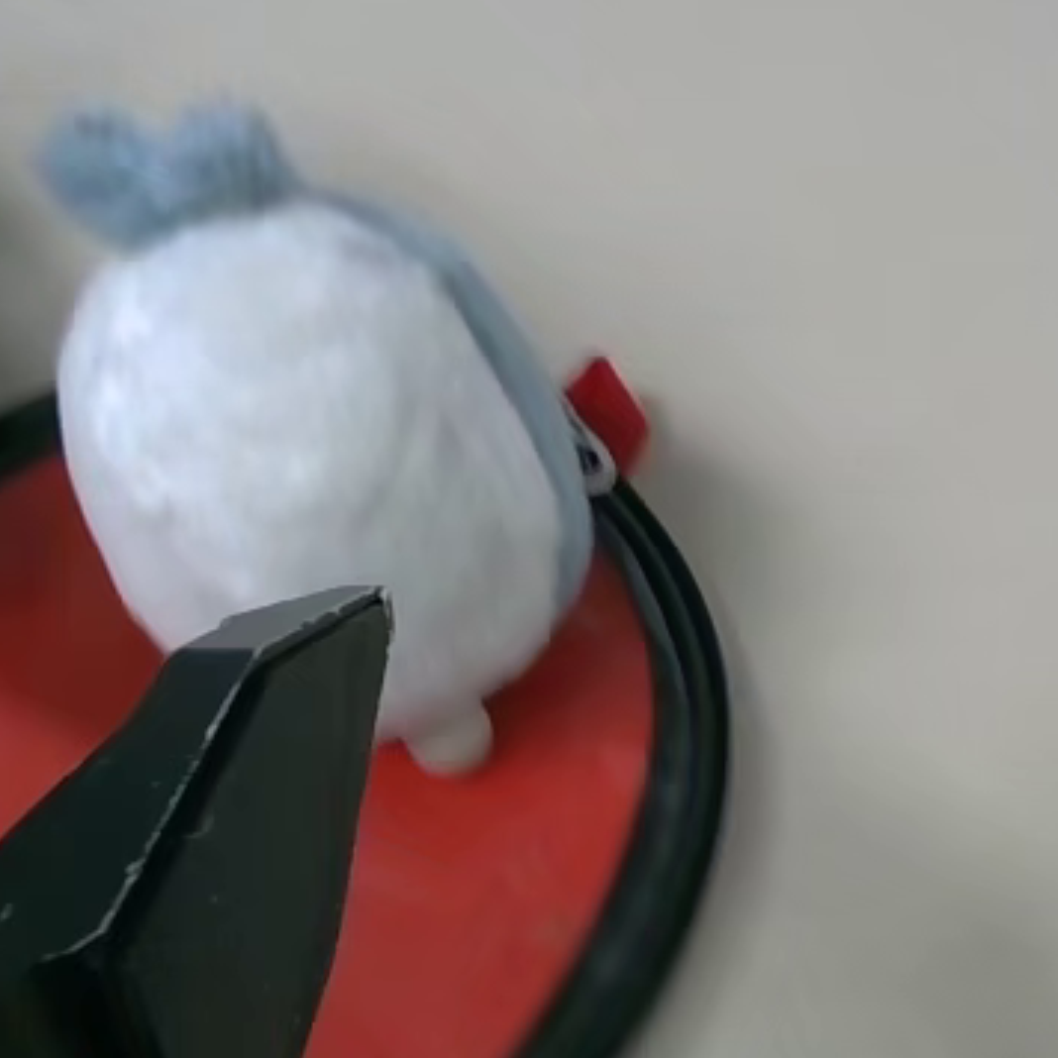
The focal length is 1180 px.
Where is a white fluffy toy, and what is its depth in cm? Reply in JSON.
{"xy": [304, 408], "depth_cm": 15.4}
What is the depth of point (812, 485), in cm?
24.1
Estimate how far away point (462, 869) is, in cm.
18.8
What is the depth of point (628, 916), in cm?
18.5
